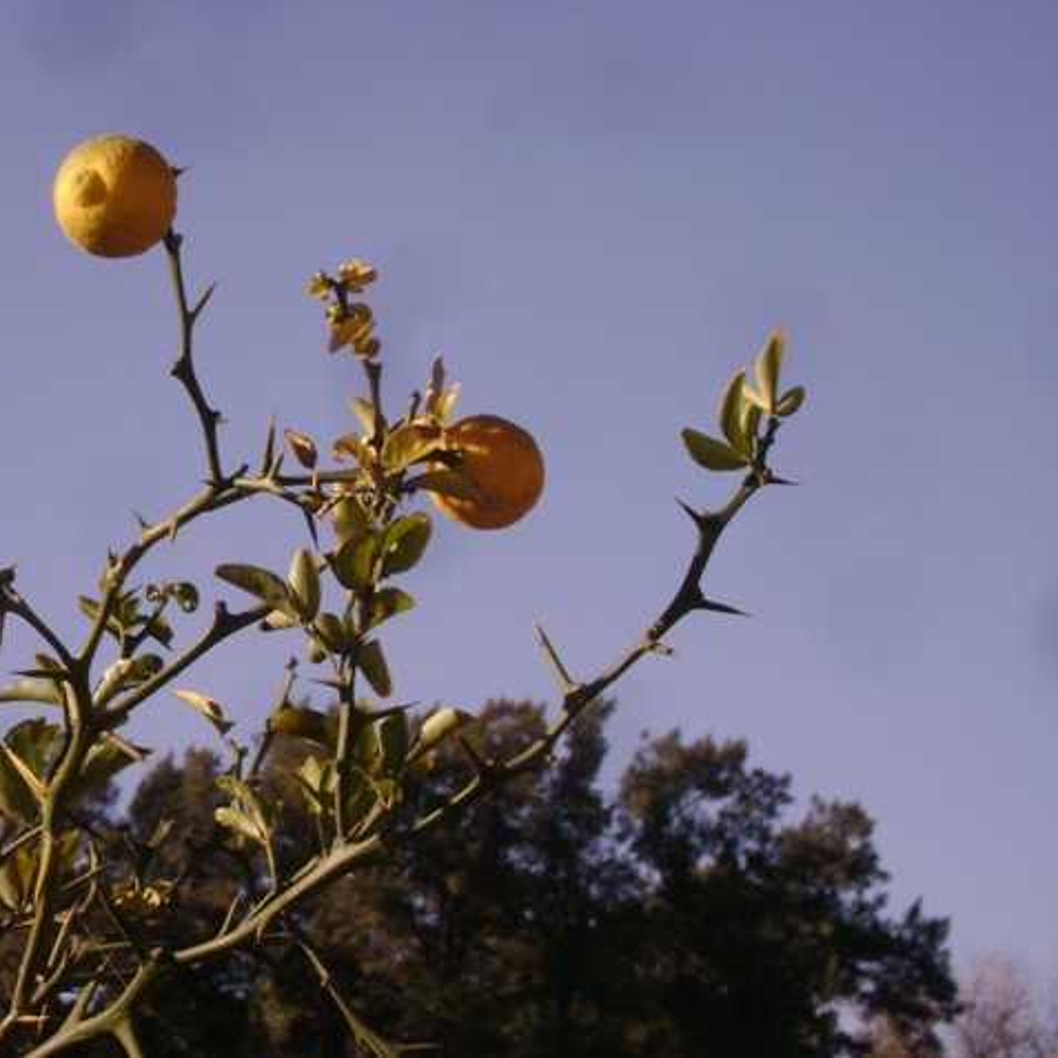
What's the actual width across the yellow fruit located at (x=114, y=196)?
Around 0.040 m
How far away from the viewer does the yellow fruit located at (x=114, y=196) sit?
Around 0.731 m
